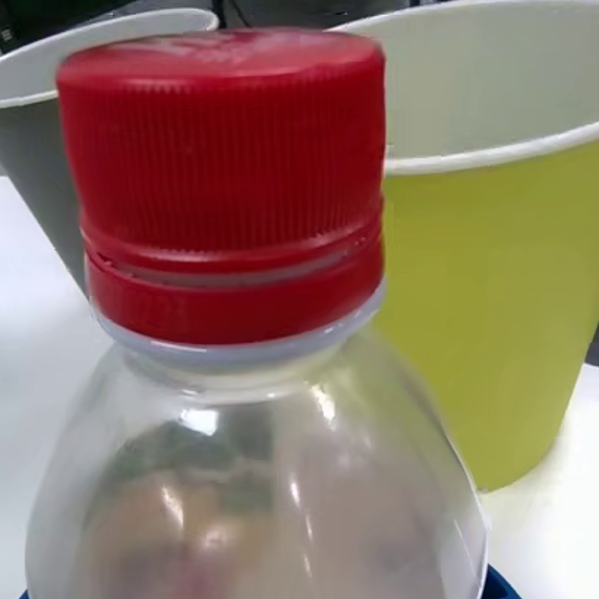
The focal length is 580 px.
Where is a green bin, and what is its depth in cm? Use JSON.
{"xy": [526, 270], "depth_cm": 22.4}
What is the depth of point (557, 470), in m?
0.349
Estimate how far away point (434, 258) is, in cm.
22.0
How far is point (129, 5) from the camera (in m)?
1.608
